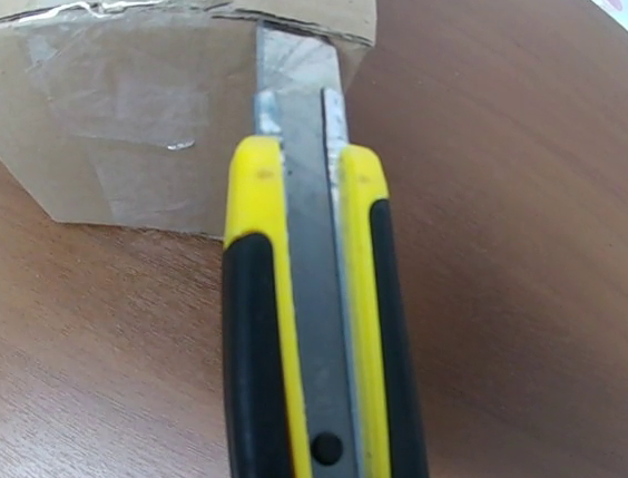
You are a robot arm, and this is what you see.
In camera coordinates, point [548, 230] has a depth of 29.1 cm.
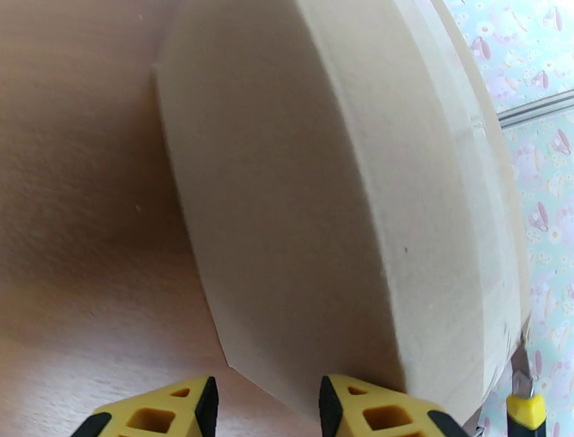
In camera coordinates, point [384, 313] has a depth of 7.6 cm.
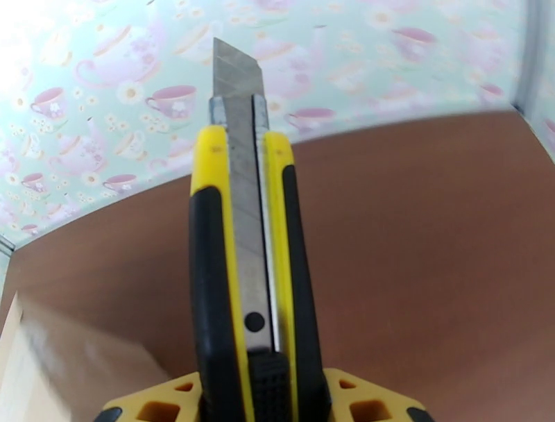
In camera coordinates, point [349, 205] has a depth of 29.7 cm.
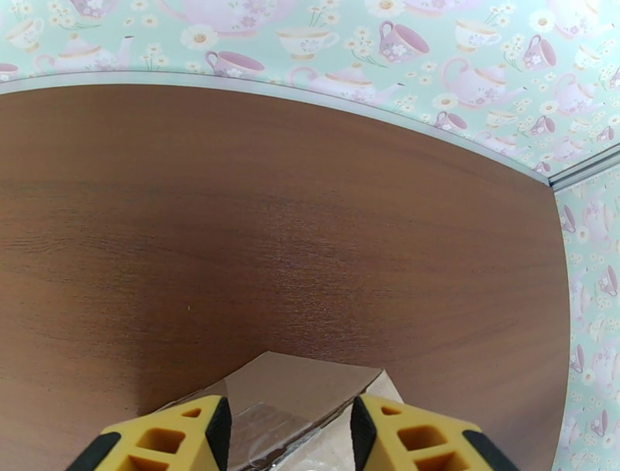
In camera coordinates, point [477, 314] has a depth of 35.7 cm.
